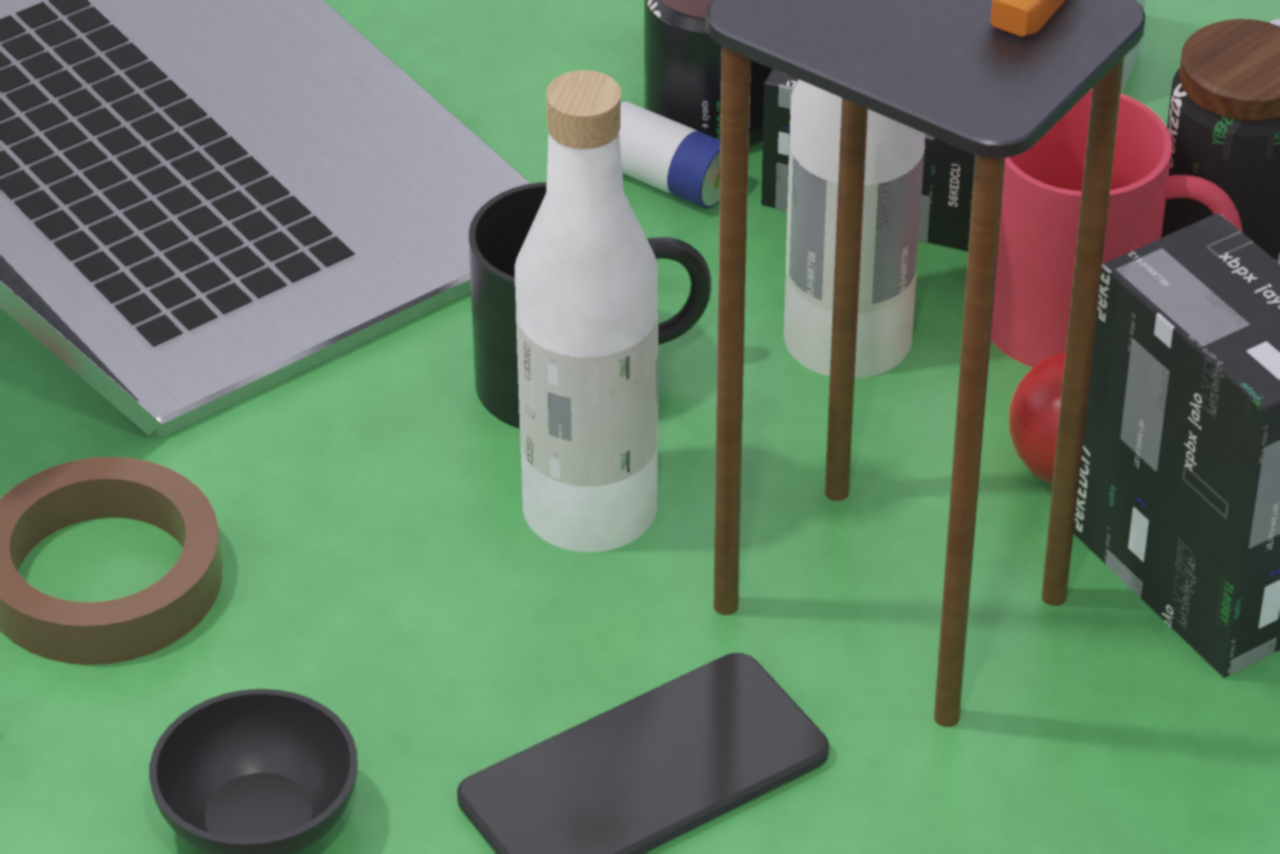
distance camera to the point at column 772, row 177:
1.81 meters
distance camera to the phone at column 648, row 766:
1.54 meters
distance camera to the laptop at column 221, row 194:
1.81 meters
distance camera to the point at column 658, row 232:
1.81 meters
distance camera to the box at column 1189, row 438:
1.54 meters
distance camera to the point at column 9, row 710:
1.58 meters
